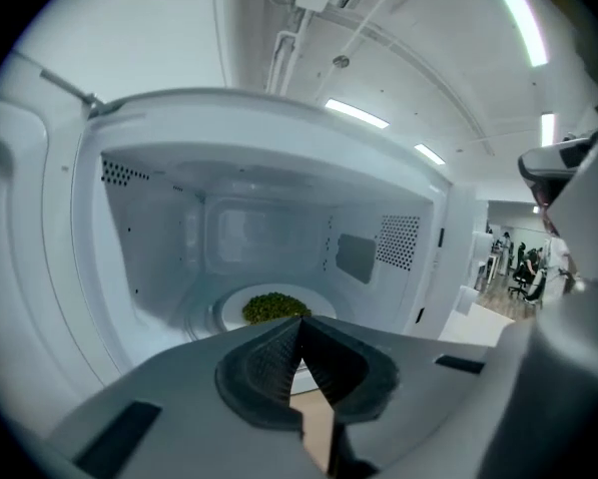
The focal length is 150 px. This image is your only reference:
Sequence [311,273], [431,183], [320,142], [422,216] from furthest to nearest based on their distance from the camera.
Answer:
[311,273] > [422,216] > [431,183] > [320,142]

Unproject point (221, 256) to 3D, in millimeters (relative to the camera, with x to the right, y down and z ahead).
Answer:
(-176, 37, 321)

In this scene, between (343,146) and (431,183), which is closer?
(343,146)

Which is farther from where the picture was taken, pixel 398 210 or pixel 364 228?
pixel 364 228

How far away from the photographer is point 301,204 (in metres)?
0.351

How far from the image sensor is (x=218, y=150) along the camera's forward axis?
77mm

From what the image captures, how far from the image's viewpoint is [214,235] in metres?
0.310

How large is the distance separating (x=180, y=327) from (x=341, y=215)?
0.335 metres

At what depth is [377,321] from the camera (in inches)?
7.11

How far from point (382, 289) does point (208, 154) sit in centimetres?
23.9

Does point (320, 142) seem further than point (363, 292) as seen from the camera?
No

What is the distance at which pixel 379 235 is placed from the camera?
0.209 metres

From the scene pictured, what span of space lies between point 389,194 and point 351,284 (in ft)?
0.552

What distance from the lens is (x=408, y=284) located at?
15.1cm

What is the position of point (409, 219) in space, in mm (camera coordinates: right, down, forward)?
(134, -24, 160)

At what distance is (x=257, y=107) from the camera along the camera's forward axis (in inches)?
2.65

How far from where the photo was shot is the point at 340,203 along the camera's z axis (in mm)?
292

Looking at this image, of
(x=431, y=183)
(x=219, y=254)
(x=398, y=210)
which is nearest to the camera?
(x=431, y=183)

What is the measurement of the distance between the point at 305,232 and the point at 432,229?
27.0cm

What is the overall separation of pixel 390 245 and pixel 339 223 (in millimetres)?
145

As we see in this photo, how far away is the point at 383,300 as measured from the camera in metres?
0.183

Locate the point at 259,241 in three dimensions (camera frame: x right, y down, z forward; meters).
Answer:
(-0.091, 0.003, 0.345)

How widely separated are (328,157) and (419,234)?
14.0 cm
